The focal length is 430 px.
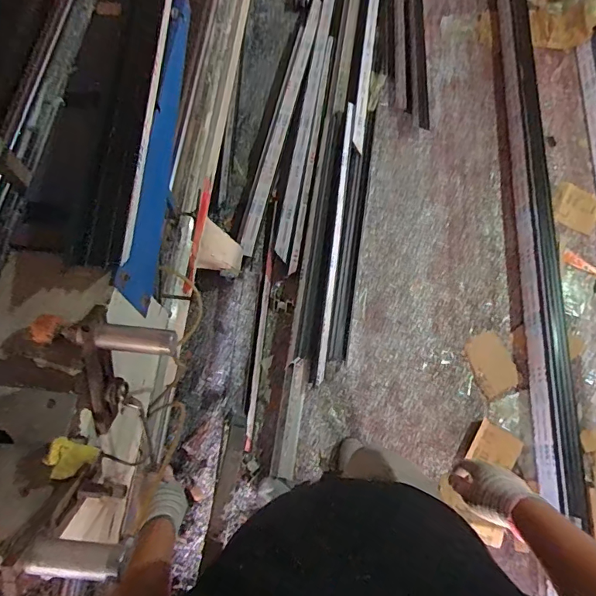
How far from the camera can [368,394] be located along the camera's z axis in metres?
1.533

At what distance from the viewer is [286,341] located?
155.2cm

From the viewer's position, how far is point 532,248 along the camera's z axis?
1.620 m

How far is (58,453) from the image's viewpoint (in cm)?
53.0

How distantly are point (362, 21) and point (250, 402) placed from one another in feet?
6.215

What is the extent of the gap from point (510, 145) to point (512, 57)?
0.525 meters

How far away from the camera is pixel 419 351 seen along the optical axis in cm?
159.2

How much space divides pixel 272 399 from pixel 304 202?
77.3 cm

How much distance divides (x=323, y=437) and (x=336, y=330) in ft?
1.217

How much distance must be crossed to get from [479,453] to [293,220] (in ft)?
3.495

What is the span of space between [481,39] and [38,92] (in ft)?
6.550

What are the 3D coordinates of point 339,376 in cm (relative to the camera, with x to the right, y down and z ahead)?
(14.7, 28.0, 154.4)

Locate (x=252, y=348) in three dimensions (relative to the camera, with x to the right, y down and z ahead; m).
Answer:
(-0.154, 0.172, 1.464)

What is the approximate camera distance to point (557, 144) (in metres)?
1.918

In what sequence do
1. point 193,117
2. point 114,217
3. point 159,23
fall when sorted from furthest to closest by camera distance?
1. point 193,117
2. point 159,23
3. point 114,217

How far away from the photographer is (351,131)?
6.038 ft

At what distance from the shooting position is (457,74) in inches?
81.37

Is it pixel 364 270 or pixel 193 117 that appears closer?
pixel 193 117

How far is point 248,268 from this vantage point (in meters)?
1.631

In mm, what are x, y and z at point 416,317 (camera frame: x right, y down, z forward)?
(447, 75, 1640)

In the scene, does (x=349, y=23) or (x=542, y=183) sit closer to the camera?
(x=542, y=183)

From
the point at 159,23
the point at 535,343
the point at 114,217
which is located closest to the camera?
the point at 114,217

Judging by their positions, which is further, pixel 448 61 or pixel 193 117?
pixel 448 61
